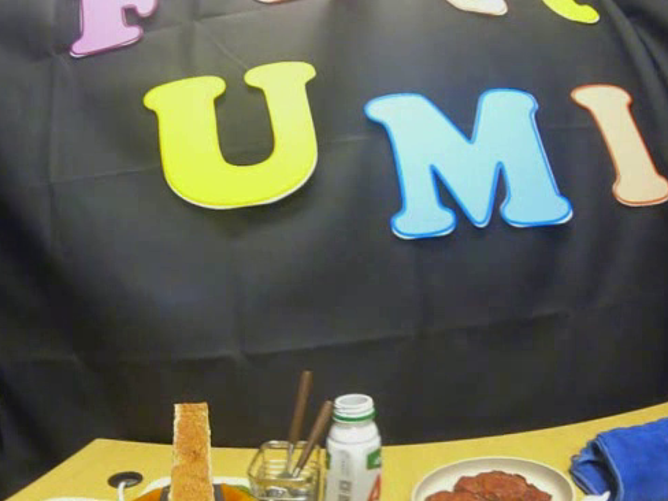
Query: From where this photo was taken, how far away is the point at <292, 3>?
Result: 0.845 m
Query: Depth to the white bottle near <352, 474>, please.
Result: 0.377 m
Query: Depth of the point at <286, 158> from the viewer?
Result: 0.789 m
Query: distance from camera to the point at <95, 414>?
Result: 0.713 m
Query: How far away does the point at <54, 65> sit from the point where this was shot?
Result: 0.807 m
Query: how much behind the point at <74, 284> is the point at <322, 17>
Result: 0.113 m
Query: Say the depth of the point at <127, 63>.
Result: 0.813 m
Query: How far would I have to move to get from the white bottle near <352, 474> to the point at <292, 3> in a straight line?
Result: 0.980 m
